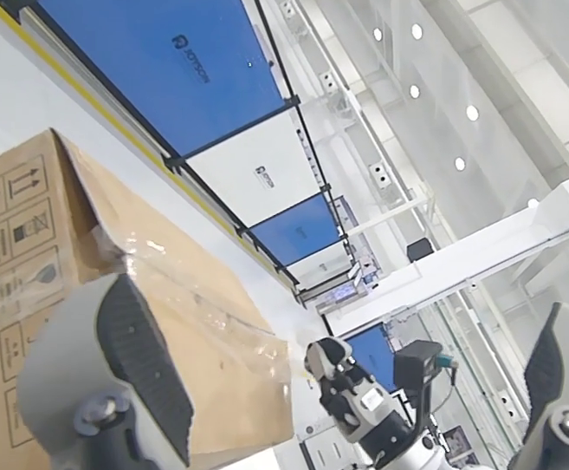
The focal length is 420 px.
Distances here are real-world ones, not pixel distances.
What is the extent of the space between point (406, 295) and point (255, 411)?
222.55 inches

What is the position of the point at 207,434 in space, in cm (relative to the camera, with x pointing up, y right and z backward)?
(-14.8, -5.9, -30.3)

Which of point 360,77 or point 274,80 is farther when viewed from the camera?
point 360,77

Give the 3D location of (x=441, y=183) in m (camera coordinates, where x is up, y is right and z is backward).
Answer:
(0.873, 2.603, -6.760)

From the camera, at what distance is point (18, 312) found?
0.261 meters

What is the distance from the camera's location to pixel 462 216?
6.564 metres

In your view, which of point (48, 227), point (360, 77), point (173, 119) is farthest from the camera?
point (360, 77)

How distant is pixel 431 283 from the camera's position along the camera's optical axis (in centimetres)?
558.9

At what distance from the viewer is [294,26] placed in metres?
7.183

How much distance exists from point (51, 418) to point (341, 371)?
0.397 m

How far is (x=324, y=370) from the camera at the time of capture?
0.451m

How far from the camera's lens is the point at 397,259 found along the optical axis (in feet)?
22.100

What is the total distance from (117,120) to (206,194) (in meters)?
1.192

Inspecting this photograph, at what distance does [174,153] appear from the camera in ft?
11.179

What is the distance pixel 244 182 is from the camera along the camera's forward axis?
13.100ft

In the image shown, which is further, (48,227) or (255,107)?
(255,107)

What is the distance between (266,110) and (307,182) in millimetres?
1182

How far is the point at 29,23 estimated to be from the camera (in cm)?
231.6

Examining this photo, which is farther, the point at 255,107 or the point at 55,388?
the point at 255,107

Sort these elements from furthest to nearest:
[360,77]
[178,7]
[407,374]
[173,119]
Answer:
[360,77]
[173,119]
[178,7]
[407,374]

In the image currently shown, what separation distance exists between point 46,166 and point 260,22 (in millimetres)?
2736

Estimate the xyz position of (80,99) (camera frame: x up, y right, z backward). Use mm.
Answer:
(750, -1129, -2546)

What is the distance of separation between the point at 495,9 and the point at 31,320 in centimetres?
641.2
